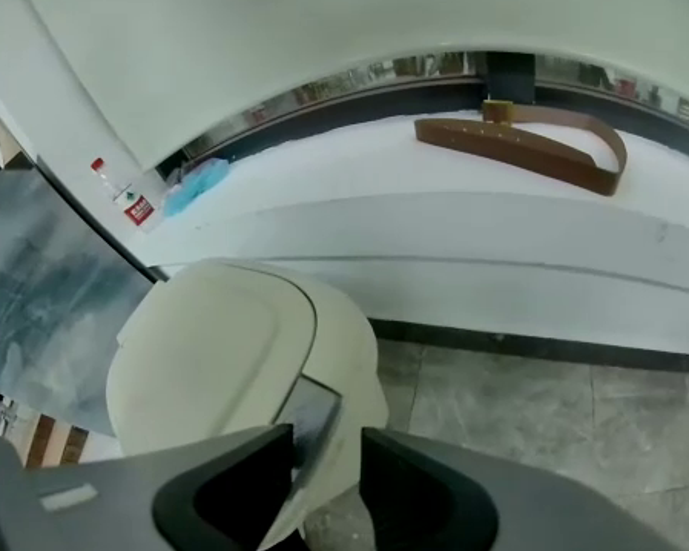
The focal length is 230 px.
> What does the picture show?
A gripper's view of a cream lidded bin on a grey floor beside a white ledge holding a coiled brown belt, a clear bottle with a red cap and some crumpled blue material.
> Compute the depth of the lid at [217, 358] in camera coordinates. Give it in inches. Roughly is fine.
6 in
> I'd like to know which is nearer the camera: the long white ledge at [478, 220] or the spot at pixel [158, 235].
the long white ledge at [478, 220]
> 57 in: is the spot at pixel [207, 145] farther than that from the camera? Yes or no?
no
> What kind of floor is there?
Grey tiles
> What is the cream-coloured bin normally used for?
It is normally used for holding rubbish until it is thrown out.
